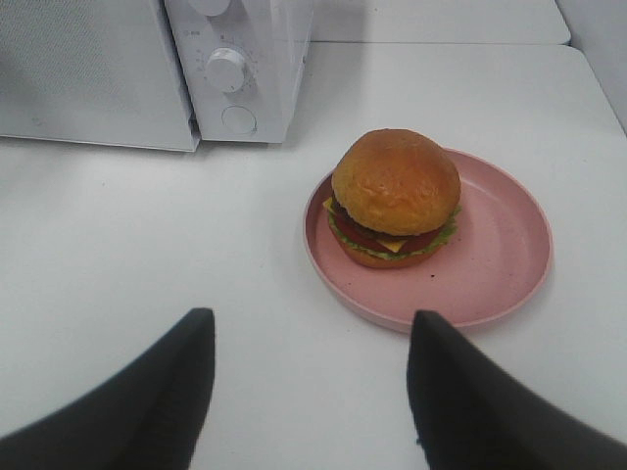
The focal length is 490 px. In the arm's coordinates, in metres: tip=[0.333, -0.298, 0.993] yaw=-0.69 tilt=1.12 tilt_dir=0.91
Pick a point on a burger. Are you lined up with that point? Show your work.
Burger: pixel (395, 197)
Where the gripper would land if lowered straight down: below the picture
Gap right in the picture ≈ 0.053 m
Gap up in the picture ≈ 0.202 m
Picture right, in the arm's axes = (cos(yaw), sin(yaw)) = (cos(-0.69), sin(-0.69)) = (0.771, -0.637)
Picture up, in the arm's axes = (-sin(yaw), cos(yaw)) = (0.637, 0.771)
Move = gap right * picture right + gap up * picture up = 0.053 * (0.771, -0.637) + 0.202 * (0.637, 0.771) = (0.170, 0.122) m
New position = tip + move = (0.333, -0.298) + (0.170, 0.122) = (0.503, -0.176) m
Length of the move = sqrt(0.170^2 + 0.122^2) = 0.209 m
Lined up (within 0.02 m)? 0.209 >= 0.02, so no
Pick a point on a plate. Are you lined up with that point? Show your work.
Plate: pixel (499, 264)
Where the gripper would land if lowered straight down: below the picture
Gap right in the picture ≈ 0.143 m
Gap up in the picture ≈ 0.194 m
Picture right, in the arm's axes = (cos(yaw), sin(yaw)) = (cos(-0.69), sin(-0.69)) = (0.771, -0.637)
Picture up, in the arm's axes = (-sin(yaw), cos(yaw)) = (0.637, 0.771)
Move = gap right * picture right + gap up * picture up = 0.143 * (0.771, -0.637) + 0.194 * (0.637, 0.771) = (0.234, 0.058) m
New position = tip + move = (0.333, -0.298) + (0.234, 0.058) = (0.567, -0.240) m
Length of the move = sqrt(0.234^2 + 0.058^2) = 0.241 m
Lined up (within 0.02 m)? 0.241 >= 0.02, so no
